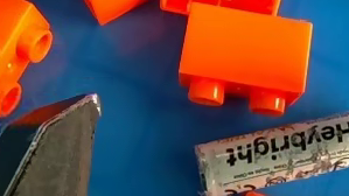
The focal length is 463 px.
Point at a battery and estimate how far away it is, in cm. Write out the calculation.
Location: (293, 152)
Edge pixels: (289, 125), (301, 177)
Apparent size = √((301 − 289)² + (177 − 125)²) = 53 px
True size ≈ 1.3 cm
Distance = focal length × true size / apparent size = 463 × 1.3 / 53 = 11.4 cm
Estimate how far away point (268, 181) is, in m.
0.113
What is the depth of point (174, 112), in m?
0.126
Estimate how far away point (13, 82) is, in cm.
11.5
